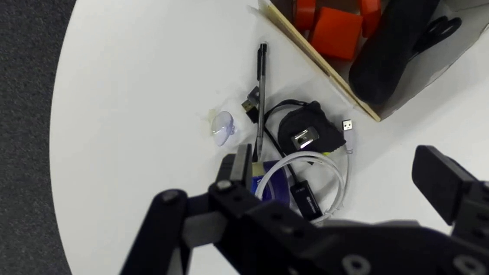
1. I'd like to know the width of the red block. (Unit: cm)
5.1 cm.
2. Give the depth of the black case relative to the camera. (Unit: cm)
30.2 cm.
3. depth of the black tape measure
(Unit: cm)
36.7 cm.
